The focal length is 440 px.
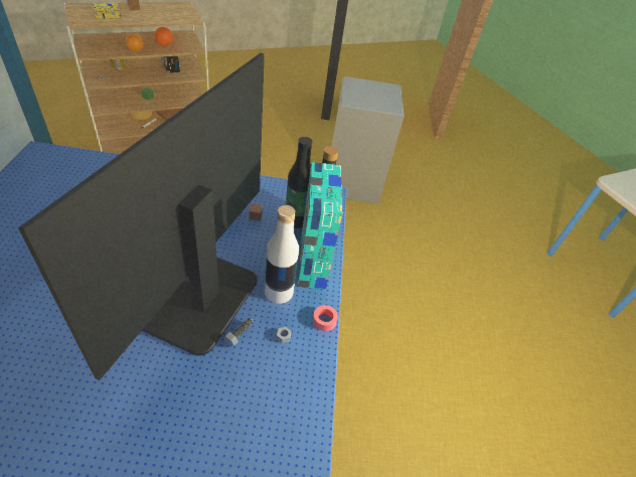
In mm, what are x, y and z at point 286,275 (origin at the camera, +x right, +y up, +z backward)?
(-61, -71, -842)

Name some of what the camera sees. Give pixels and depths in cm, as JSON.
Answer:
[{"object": "box", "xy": [320, 224], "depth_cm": 80.8}, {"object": "monitor", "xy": [158, 229], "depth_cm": 64.4}, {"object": "bottle", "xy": [299, 180], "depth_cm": 96.4}]

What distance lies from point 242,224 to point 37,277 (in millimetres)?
432

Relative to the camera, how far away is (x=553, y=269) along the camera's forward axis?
208.5cm

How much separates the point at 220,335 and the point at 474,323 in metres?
1.29

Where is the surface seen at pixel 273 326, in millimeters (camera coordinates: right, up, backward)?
(-89, -174, -864)

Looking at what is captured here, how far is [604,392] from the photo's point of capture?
5.402 feet

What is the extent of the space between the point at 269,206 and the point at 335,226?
0.34m

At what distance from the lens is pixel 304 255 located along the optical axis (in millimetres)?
868

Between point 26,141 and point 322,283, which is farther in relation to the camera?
point 26,141

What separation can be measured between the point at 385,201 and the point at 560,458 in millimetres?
1324

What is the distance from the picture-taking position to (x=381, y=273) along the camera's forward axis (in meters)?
1.93

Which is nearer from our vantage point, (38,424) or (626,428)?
(38,424)

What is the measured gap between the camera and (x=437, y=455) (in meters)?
1.41

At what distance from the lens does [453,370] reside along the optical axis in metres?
1.64

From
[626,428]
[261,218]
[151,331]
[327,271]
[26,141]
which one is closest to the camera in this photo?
[151,331]

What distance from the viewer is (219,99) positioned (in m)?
0.68

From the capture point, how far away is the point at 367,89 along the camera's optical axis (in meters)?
2.03
